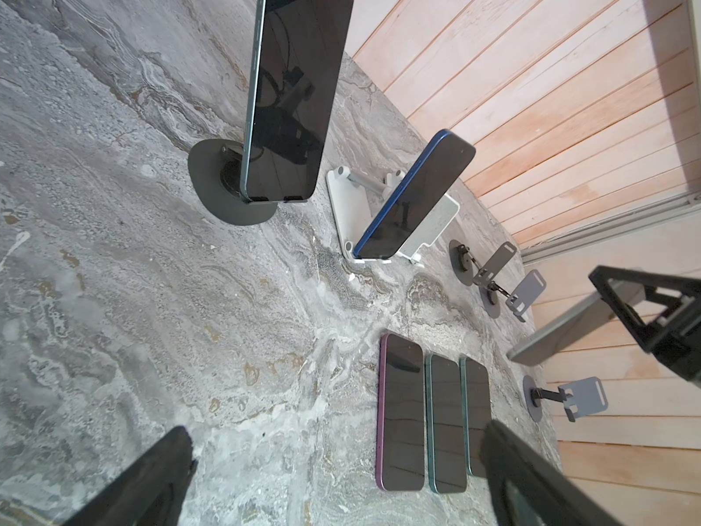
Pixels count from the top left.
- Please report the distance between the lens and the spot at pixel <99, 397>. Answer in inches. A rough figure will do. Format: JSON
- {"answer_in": 6}
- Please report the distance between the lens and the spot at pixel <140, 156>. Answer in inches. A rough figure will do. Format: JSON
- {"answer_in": 9}
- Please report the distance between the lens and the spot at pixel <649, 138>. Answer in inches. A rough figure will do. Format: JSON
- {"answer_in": 24}
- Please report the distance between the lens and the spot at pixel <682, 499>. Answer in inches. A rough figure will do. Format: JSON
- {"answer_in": 21}
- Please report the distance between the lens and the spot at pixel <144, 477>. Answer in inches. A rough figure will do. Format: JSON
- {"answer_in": 3}
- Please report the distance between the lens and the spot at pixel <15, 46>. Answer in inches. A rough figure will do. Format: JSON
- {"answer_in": 7}
